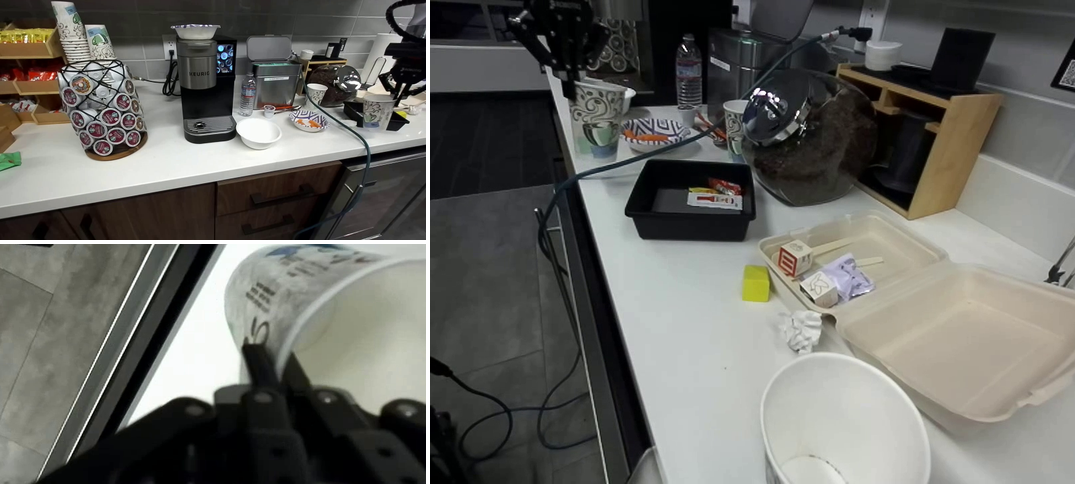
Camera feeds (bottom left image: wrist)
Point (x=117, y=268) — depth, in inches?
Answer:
Approximately 46.9 inches
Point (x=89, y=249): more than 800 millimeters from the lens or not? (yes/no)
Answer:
Yes
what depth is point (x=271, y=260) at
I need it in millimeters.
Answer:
Approximately 227 millimeters
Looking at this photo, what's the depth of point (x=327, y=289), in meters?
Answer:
Approximately 0.162 meters
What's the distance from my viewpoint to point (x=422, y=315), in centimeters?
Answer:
Approximately 20.5 centimeters
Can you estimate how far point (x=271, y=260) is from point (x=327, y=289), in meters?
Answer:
Approximately 0.070 meters
